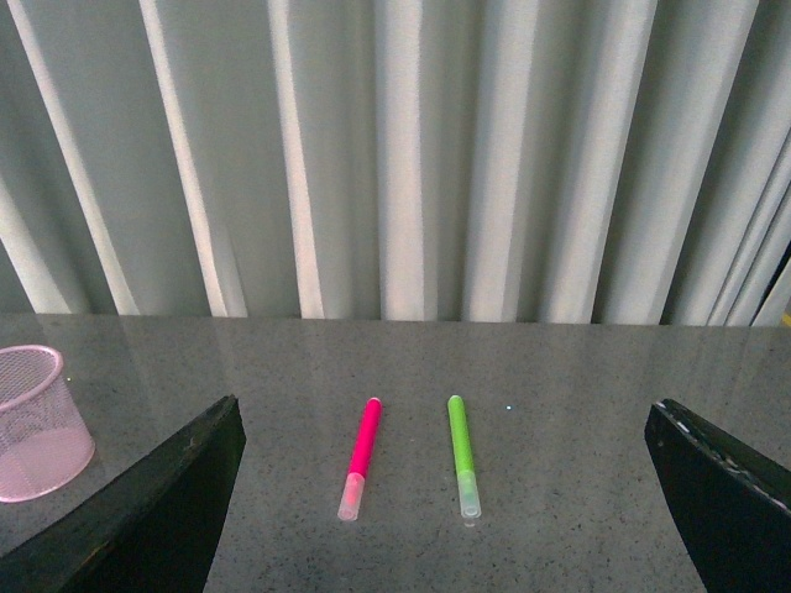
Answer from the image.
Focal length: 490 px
pre-approach fingertip alignment for the pink cup at pixel (45, 439) (millimetres; positive means right and up):
-291, -222
the pink cup at pixel (45, 439) depth (millimetres):
392
